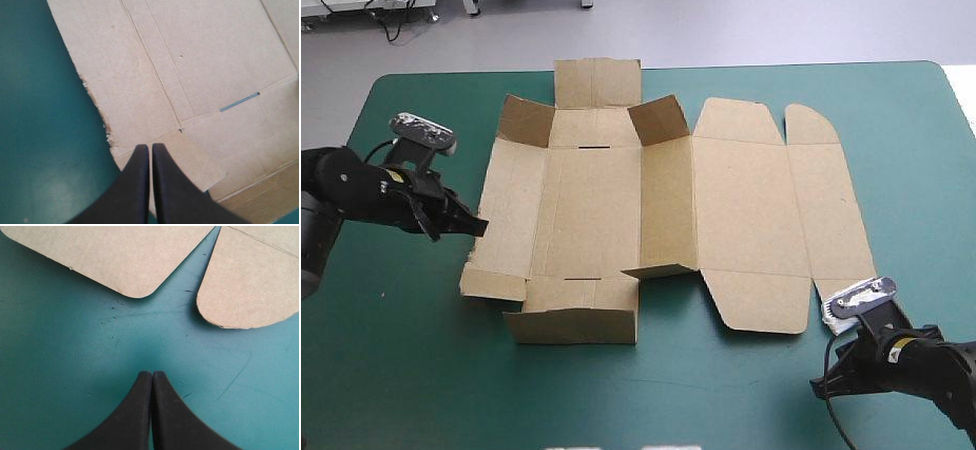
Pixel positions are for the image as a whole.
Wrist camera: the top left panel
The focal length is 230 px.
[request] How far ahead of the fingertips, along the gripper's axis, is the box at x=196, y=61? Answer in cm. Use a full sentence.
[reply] The fingertips would draw even with the box at x=196, y=61 after a forward move of 22.1 cm.
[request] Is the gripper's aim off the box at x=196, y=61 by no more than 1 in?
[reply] No.
